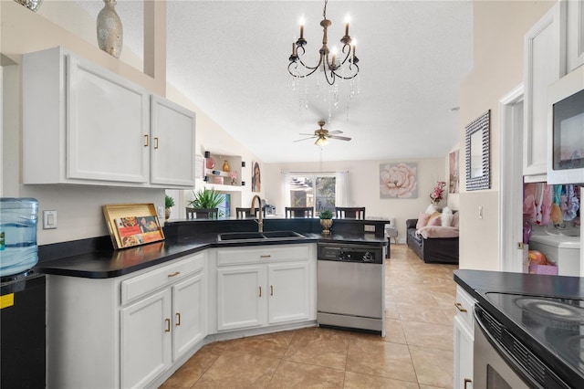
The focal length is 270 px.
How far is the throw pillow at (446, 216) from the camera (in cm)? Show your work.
Edges: (447, 206), (446, 227)
Real size ≈ 40.8 cm
Apparent size = sqrt((447 - 446)^2 + (227 - 206)^2) = 21 px
Depth = focal length * real size / apparent size = 270 * 40.8 / 21 = 524.6 cm
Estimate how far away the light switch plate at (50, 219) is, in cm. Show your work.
Edges: (49, 210), (49, 229)
Real size ≈ 11.6 cm
Apparent size = 229 - 210 = 19 px
Depth = focal length * real size / apparent size = 270 * 11.6 / 19 = 164.8 cm
